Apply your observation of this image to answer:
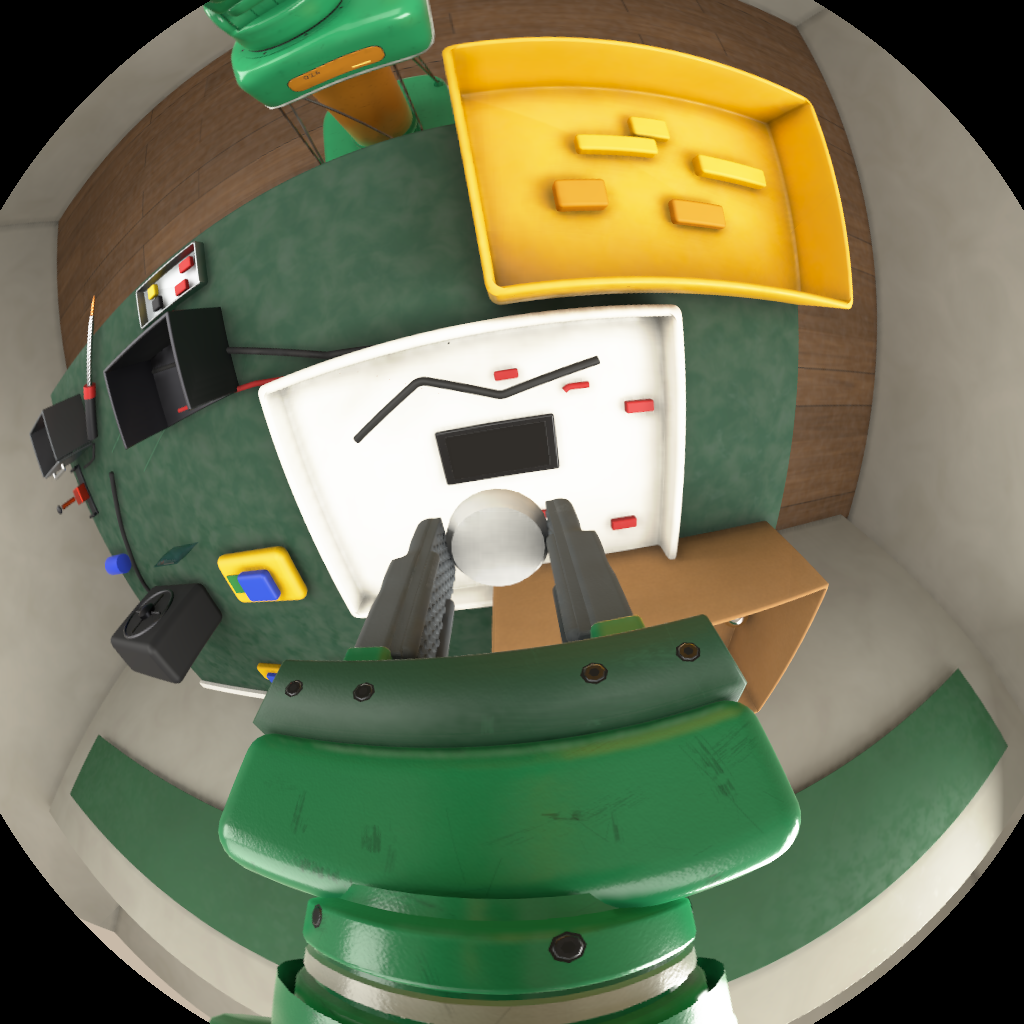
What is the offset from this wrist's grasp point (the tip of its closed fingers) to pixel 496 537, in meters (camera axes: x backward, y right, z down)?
(0.012, 0.000, -0.001)

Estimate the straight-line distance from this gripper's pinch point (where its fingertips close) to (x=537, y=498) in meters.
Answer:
0.427

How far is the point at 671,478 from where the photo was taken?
52.7 cm

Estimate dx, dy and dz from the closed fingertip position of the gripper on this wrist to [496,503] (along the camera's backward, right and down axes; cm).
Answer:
(1.6, 0.0, -1.4)

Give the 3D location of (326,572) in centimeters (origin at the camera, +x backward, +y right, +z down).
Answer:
(-65.4, -37.7, 12.3)

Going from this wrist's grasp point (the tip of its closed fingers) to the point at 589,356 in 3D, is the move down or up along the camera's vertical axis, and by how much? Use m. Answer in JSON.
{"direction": "up", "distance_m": 0.232}

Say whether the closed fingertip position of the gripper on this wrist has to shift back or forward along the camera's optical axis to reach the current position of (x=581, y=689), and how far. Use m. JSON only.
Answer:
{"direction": "back", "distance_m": 0.099}

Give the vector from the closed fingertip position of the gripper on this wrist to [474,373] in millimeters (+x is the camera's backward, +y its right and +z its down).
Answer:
(-325, -47, -206)

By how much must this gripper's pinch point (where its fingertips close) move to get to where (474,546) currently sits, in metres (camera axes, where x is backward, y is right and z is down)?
(0.010, -0.009, 0.003)

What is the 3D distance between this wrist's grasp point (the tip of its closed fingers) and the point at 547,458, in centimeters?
39.6

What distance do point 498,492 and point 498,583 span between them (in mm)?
40

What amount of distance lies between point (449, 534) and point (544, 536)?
3.8 cm

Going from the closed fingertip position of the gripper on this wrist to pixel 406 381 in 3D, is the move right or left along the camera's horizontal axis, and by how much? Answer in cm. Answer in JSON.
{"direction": "left", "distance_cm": 14.6}

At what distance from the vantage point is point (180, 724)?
36.38 inches

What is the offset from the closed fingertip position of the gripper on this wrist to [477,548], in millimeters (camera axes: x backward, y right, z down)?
(10, -8, 4)

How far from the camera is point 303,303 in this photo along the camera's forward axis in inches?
16.32

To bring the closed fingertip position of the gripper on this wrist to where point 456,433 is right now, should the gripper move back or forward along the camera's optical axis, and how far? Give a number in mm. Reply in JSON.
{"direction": "forward", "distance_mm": 359}

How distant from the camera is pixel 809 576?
1.509 ft

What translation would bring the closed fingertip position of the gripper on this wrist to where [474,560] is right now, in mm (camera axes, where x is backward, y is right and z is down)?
(7, -9, 9)

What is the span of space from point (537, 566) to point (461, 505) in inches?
1.60
